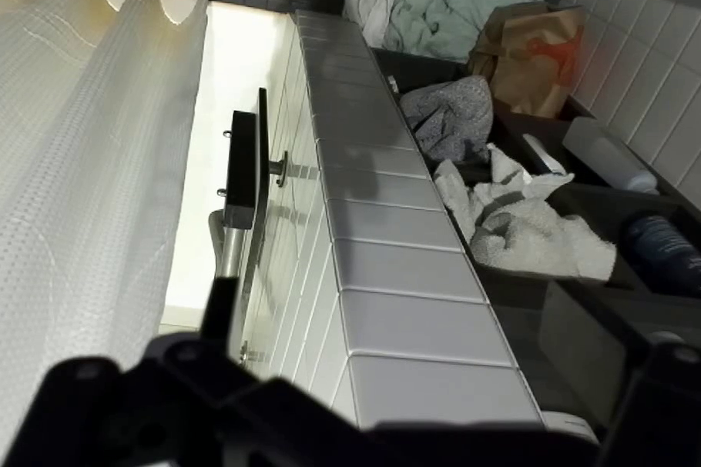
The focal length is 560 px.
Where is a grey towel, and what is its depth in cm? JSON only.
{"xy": [447, 111], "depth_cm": 93.9}
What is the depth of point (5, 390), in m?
0.423
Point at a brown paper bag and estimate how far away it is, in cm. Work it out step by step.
Location: (523, 55)
Edge pixels: (475, 47), (575, 64)
Size in pixels = sqrt((575 - 475)**2 + (64 - 47)**2) = 101 px
True size ~ 20.1 cm
Depth = focal length * true size / size in pixels = 560 * 20.1 / 101 = 111.4 cm
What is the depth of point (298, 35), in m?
1.089
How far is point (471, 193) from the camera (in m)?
0.766
